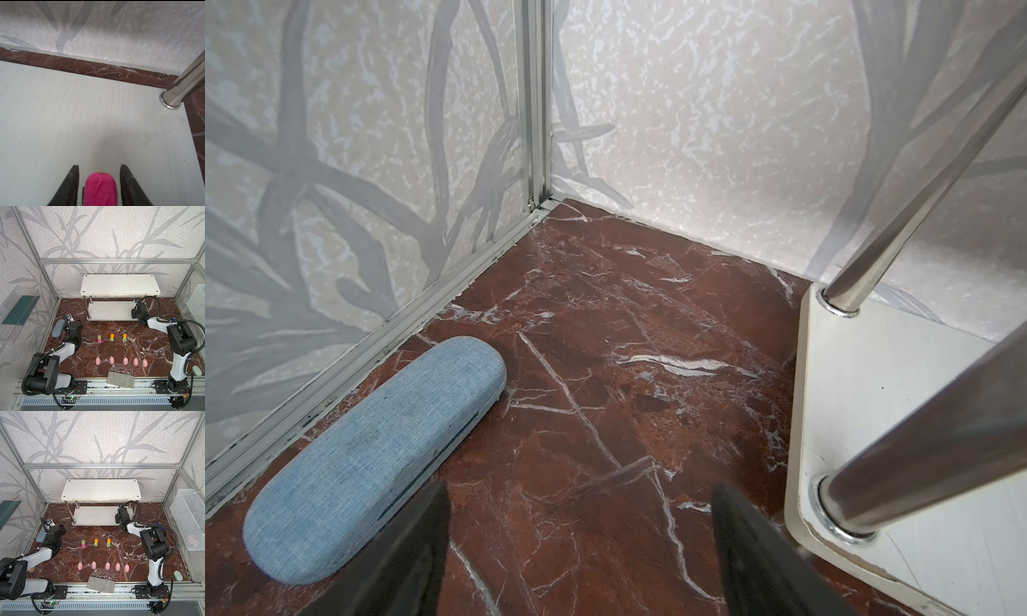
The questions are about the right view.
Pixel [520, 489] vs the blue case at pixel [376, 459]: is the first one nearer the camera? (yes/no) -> no
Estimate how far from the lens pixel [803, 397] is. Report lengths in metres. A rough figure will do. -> around 0.22 m
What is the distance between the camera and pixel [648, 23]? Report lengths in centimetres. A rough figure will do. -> around 37 cm
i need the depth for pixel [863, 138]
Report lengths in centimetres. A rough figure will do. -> around 36 cm
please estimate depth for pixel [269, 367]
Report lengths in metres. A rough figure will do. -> around 0.26 m
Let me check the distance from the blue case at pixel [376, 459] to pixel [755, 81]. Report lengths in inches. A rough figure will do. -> around 18 in
